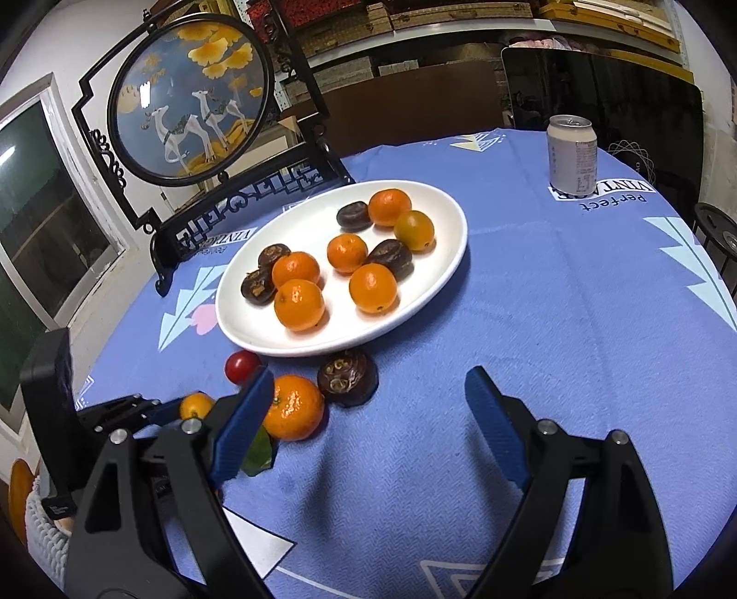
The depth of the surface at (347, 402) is 171 mm.
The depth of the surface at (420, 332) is 204 mm.
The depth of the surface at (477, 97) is 787 mm.
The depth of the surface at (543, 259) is 211 mm.
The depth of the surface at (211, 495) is 45 mm.
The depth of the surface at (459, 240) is 211 mm.
